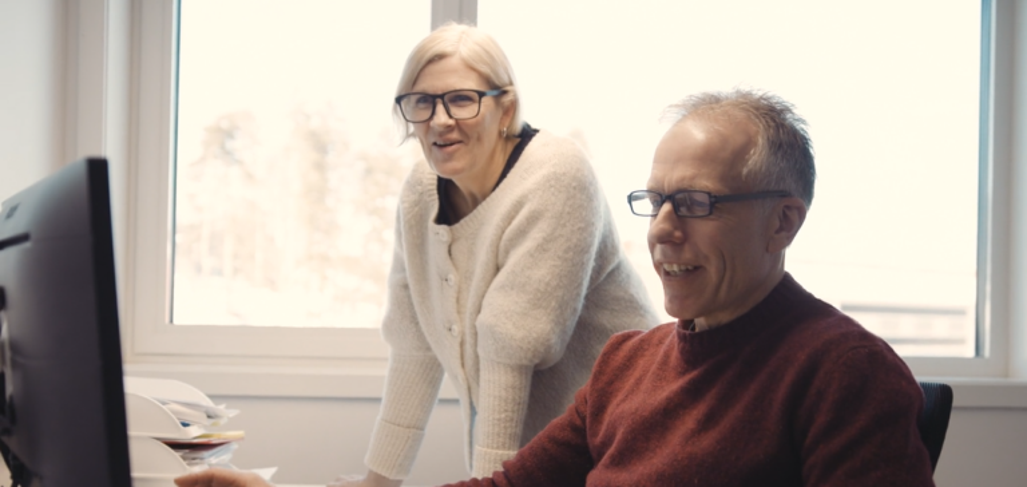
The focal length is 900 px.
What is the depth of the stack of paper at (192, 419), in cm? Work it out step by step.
Opposite edges: (163, 438), (242, 438)
Physical size ≈ 13.2 cm
Apparent size = 242 − 163 = 79 px
Distance from the camera = focal length × physical size ÷ apparent size = 900 × 13.2 ÷ 79 = 150.4 cm
